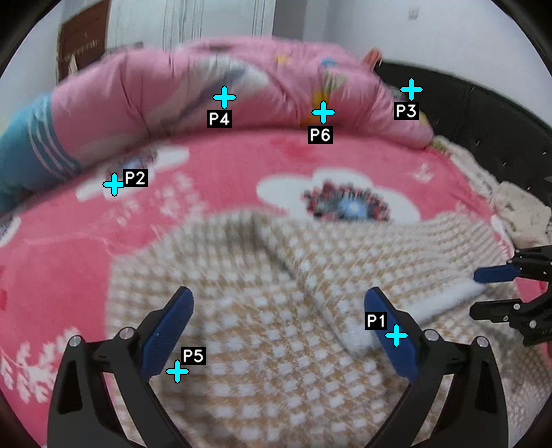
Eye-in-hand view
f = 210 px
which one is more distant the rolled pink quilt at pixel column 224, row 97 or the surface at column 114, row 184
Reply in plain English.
Depth comparison of the rolled pink quilt at pixel column 224, row 97 and the surface at column 114, row 184: the farther is the rolled pink quilt at pixel column 224, row 97.
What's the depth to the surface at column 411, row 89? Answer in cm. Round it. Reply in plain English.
The range from the camera to the surface at column 411, row 89 is 79cm.
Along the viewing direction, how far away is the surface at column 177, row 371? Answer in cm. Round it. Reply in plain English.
The surface at column 177, row 371 appears at a camera distance of 9cm.
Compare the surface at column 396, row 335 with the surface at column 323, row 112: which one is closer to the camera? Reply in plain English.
Between the surface at column 396, row 335 and the surface at column 323, row 112, the one closer to the camera is the surface at column 396, row 335.
